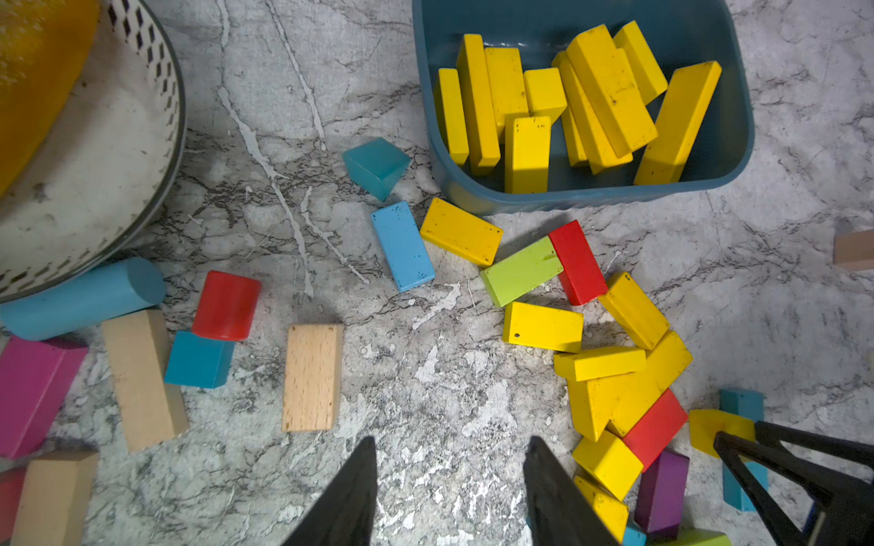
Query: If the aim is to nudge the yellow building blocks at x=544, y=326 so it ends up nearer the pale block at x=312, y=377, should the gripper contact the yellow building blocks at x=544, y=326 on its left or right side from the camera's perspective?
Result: right
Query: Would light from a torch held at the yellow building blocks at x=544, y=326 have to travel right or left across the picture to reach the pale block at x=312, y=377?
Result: left
